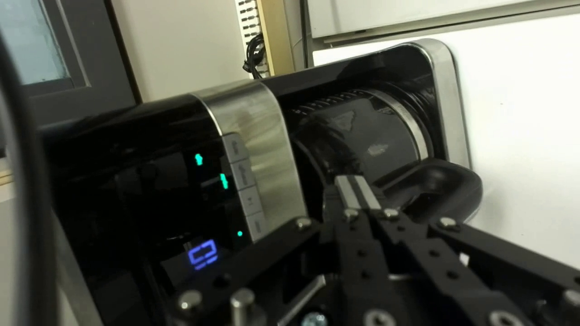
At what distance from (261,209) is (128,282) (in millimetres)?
75

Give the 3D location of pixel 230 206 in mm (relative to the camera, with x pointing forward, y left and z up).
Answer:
(182, 33, -23)

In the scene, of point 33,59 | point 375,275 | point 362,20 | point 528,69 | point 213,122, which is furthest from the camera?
point 362,20

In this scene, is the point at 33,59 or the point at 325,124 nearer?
the point at 325,124

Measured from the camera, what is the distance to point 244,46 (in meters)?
0.590

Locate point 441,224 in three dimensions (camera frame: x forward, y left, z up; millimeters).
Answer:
(122, -55, -22)

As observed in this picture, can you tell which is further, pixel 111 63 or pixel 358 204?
pixel 111 63

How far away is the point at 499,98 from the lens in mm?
305

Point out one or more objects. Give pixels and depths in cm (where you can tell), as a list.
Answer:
- dark glass carafe [362,131]
- silver band [272,181]
- blue display [203,255]: 17.5 cm

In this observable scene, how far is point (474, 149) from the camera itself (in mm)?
333

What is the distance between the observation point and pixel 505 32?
0.288 metres

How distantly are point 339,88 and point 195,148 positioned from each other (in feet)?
0.620

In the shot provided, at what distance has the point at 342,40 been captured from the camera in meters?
0.601

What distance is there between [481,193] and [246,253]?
229 millimetres

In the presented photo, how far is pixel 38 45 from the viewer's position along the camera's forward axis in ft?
1.454

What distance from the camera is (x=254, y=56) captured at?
56.9 centimetres

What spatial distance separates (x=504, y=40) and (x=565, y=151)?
108 mm

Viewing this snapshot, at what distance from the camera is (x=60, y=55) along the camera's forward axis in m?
0.453
